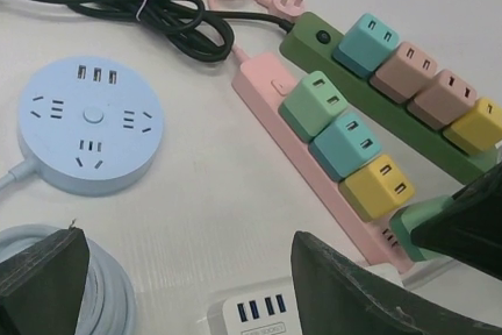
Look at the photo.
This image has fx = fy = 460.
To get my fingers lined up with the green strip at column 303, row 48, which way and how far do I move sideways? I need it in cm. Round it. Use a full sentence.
To line the gripper up with the green strip at column 303, row 48, it needs to move 10cm right.

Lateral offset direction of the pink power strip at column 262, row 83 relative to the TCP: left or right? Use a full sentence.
With the gripper as reference, the pink power strip at column 262, row 83 sits to the right.

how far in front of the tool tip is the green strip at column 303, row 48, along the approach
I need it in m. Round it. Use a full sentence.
The along-axis distance from the fingertips to the green strip at column 303, row 48 works out to 0.30m.

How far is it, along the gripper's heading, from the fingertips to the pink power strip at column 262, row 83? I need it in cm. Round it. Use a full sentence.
Depth-wise, along the approach, the pink power strip at column 262, row 83 lies in front of the fingers by 24cm.

